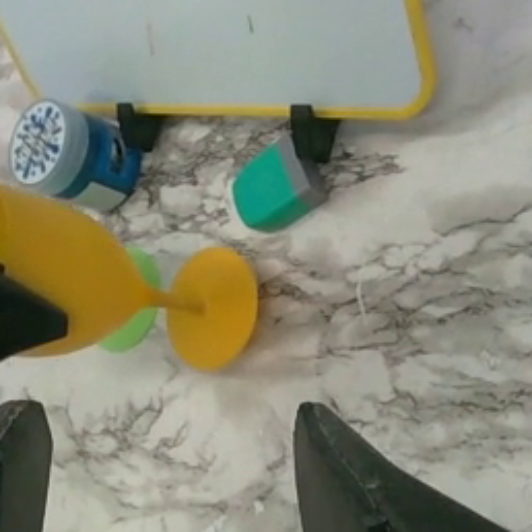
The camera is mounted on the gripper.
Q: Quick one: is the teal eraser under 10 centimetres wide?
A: yep
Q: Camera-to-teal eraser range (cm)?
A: about 47.6 centimetres
